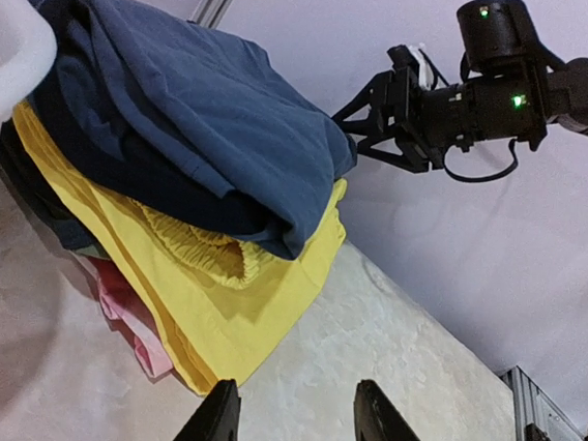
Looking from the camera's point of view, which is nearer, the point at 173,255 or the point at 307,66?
the point at 173,255

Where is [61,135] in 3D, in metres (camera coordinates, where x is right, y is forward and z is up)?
(-0.111, 0.140, 0.040)

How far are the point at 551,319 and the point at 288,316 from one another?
0.433 metres

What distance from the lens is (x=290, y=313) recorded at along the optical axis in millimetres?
232

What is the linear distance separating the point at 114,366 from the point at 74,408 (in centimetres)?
3.6

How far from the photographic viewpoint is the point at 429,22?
36.8cm

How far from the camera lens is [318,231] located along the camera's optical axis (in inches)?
11.08

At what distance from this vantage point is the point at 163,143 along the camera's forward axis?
5.49 inches

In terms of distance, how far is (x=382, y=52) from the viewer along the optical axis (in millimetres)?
406

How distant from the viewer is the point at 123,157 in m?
0.144

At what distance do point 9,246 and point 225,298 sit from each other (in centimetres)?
14.6

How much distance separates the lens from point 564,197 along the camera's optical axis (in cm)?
36.2

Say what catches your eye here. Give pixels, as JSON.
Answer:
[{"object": "yellow garment", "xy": [227, 284]}]

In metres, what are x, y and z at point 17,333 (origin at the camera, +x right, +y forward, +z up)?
(-0.152, 0.146, -0.063)

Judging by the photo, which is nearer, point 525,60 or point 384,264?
point 525,60

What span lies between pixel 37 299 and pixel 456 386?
40.0 cm

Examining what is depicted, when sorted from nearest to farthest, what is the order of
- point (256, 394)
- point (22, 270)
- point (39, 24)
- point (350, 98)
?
point (39, 24)
point (22, 270)
point (256, 394)
point (350, 98)

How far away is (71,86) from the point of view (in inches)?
5.47
